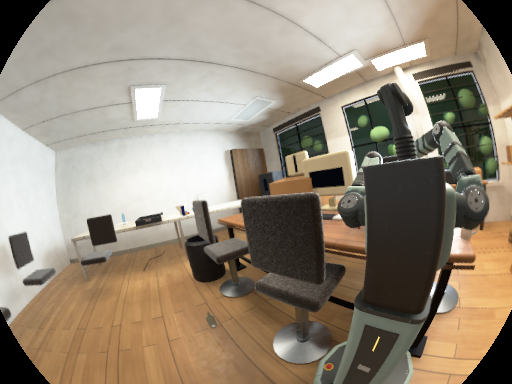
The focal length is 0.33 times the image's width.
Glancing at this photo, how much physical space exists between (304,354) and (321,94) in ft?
14.173

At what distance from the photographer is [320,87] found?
2.891 metres

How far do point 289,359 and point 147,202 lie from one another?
4.324 m

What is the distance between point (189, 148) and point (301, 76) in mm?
3412

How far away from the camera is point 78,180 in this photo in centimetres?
260.0

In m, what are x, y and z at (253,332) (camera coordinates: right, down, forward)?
(-0.021, 1.154, 1.059)

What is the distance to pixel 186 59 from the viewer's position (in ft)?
5.394

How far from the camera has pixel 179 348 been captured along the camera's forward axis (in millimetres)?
848

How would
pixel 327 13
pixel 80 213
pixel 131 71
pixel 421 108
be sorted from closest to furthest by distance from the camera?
pixel 327 13 < pixel 131 71 < pixel 421 108 < pixel 80 213

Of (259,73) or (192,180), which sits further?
(192,180)

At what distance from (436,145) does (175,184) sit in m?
4.740

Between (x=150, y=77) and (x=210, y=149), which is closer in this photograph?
(x=150, y=77)

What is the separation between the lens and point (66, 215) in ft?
7.631

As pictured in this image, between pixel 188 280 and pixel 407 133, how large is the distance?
2634 mm

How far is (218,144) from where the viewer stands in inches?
193.36

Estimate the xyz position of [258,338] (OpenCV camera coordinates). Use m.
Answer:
(0.020, 1.151, 0.984)

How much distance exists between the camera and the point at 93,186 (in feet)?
9.420

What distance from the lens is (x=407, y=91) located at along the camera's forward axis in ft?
5.685

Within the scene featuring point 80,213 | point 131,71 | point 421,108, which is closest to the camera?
point 131,71

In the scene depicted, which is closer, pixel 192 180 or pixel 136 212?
pixel 136 212

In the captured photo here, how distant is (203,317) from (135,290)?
4.187 ft

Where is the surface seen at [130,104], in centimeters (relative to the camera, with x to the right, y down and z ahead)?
(-226.4, -157.8, 218.1)

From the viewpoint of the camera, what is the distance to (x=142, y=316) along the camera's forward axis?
46.59 inches
